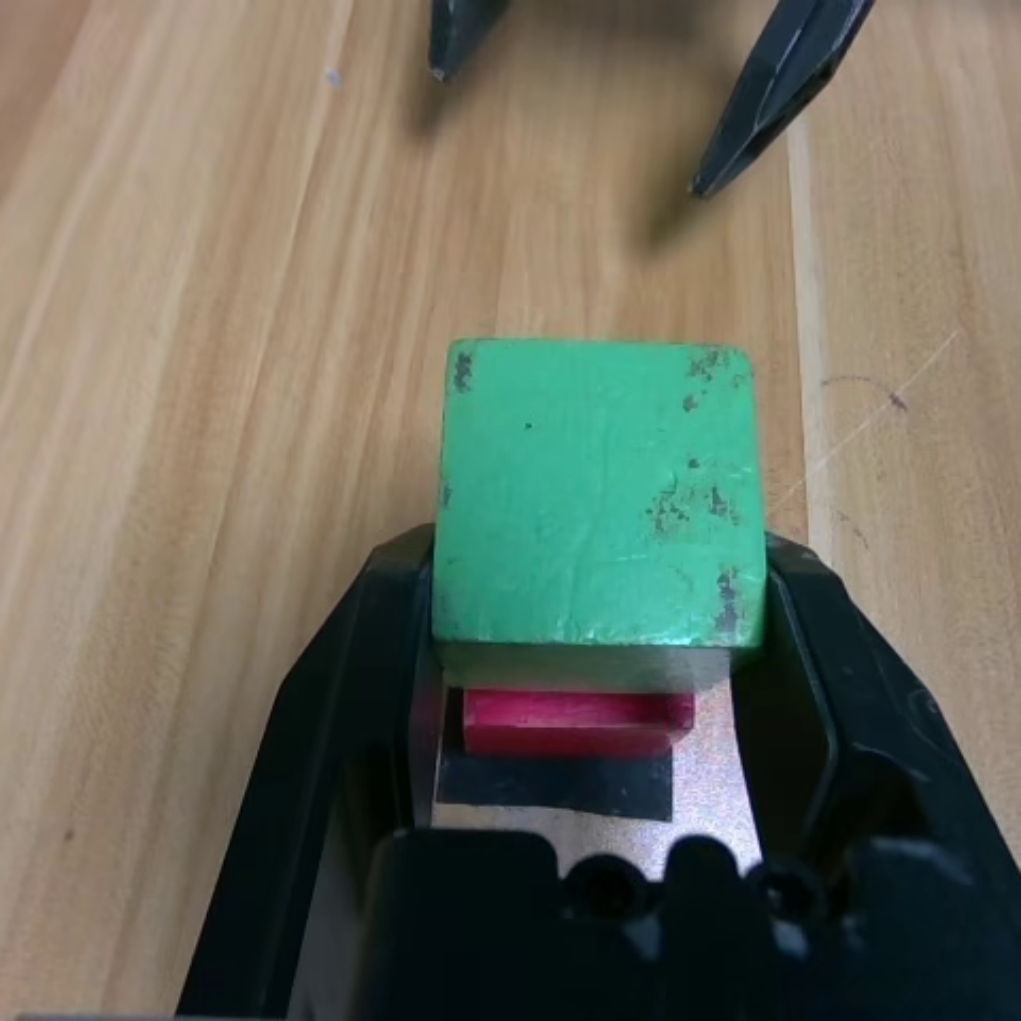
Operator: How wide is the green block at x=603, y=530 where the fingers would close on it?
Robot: Something like 0.04 meters.
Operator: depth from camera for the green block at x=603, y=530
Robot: Depth: 0.10 meters.
